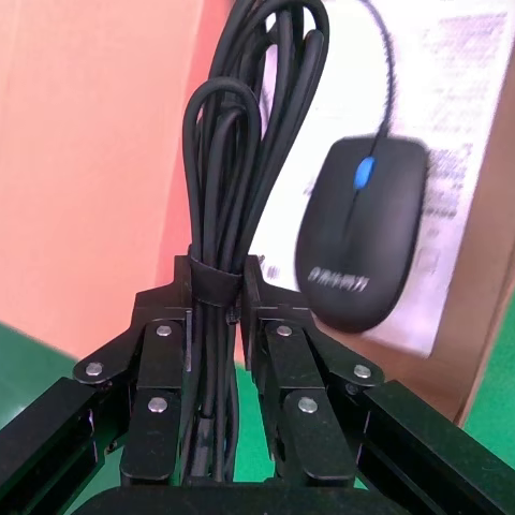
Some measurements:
Along the camera's viewing axis, the black mouse is 0.25 m out.
From the image, the width of the black mouse is estimated at 0.06 m.
In the real world, the longest dimension of the black mouse is about 0.11 m.
